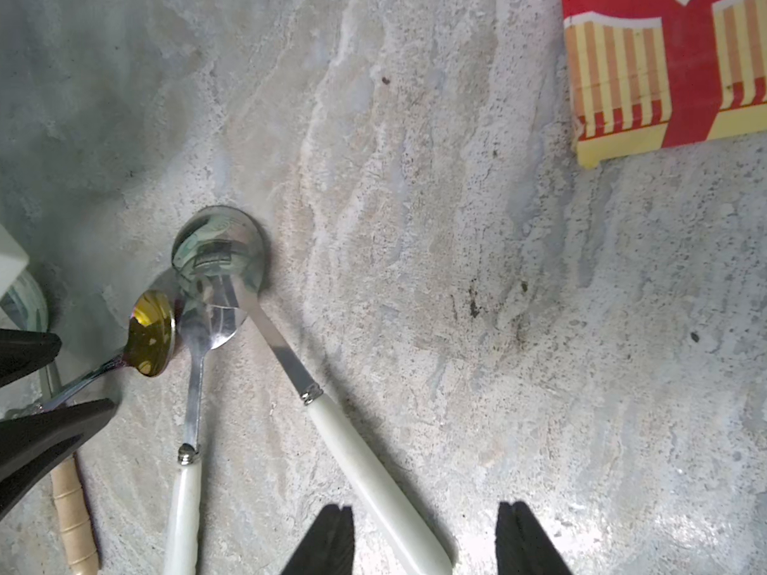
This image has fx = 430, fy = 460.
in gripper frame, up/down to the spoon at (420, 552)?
You need 65 mm down.
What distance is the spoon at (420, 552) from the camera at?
Close to 157 mm.
